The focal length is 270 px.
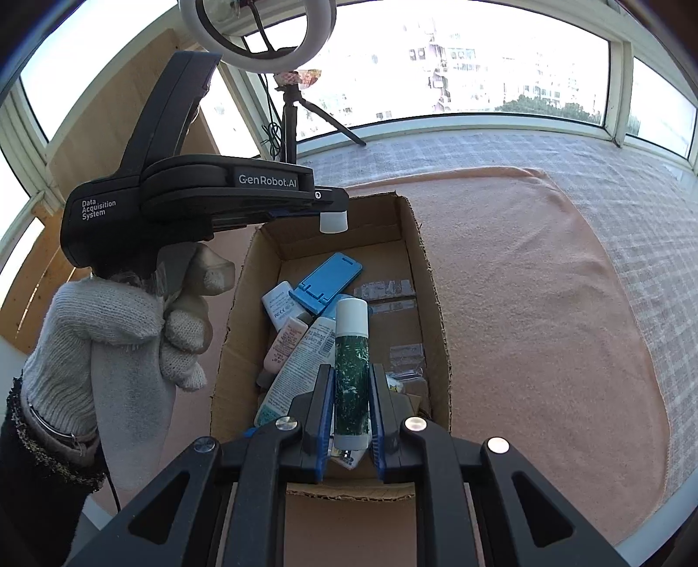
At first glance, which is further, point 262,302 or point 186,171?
point 262,302

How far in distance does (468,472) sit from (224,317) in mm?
317

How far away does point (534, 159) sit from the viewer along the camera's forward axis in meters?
0.350

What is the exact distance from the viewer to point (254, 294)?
264mm

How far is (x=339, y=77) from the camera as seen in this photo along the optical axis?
40.1 centimetres

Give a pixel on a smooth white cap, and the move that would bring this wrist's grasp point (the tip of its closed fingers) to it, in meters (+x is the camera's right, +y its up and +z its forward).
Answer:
(352,318), offset (0.000, 0.029, -0.005)

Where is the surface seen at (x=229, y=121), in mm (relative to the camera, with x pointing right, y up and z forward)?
(-270, 406, 459)

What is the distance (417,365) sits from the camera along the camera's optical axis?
0.220m

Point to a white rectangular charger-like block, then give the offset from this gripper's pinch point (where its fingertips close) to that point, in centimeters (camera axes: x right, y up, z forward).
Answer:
(279,305), offset (-7.0, 3.3, 13.0)

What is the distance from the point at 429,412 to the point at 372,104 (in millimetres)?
560

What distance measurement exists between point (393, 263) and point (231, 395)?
0.673 feet

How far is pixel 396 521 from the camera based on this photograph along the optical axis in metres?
0.156

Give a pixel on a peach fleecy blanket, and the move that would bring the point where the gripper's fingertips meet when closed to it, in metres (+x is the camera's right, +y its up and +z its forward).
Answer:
(545, 284), offset (0.203, 0.056, 0.098)

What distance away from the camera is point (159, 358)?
10.7 centimetres

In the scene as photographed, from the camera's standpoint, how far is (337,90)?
1.392ft

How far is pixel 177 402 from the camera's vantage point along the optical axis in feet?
0.859

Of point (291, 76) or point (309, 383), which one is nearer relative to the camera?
point (309, 383)

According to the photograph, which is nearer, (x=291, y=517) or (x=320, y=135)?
(x=291, y=517)

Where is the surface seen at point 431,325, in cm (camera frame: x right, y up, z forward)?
(6.1, -1.7, 19.7)

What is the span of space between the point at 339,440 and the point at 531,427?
17.0 centimetres

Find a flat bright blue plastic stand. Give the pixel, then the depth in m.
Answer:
[327,281], 0.268 m

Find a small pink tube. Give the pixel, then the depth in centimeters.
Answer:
(284,345), 23.0 centimeters

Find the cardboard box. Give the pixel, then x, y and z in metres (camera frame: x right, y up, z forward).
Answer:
(432, 314), at (0.061, -0.009, 0.195)
